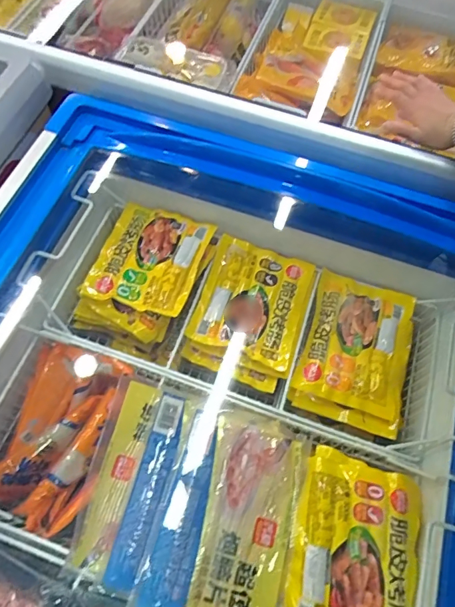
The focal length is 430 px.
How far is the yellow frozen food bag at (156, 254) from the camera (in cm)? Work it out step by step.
Edge pixels: (170, 212), (130, 308)
Physical size ≈ 18.0 cm
Apparent size = sqrt((170 - 130)^2 + (308 - 212)^2) = 104 px
Depth = focal length * physical size / apparent size = 430 * 18.0 / 104 = 74.4 cm
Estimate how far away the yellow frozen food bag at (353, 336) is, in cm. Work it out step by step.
Edge pixels: (374, 286), (342, 405)
Physical size ≈ 20.9 cm
Apparent size = sqrt((374 - 342)^2 + (405 - 286)^2) = 123 px
Depth = focal length * physical size / apparent size = 430 * 20.9 / 123 = 73.1 cm
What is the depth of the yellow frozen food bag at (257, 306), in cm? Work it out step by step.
Edge pixels: (295, 258), (258, 371)
Physical size ≈ 20.5 cm
Apparent size = sqrt((295 - 258)^2 + (371 - 258)^2) = 119 px
Depth = focal length * physical size / apparent size = 430 * 20.5 / 119 = 74.1 cm
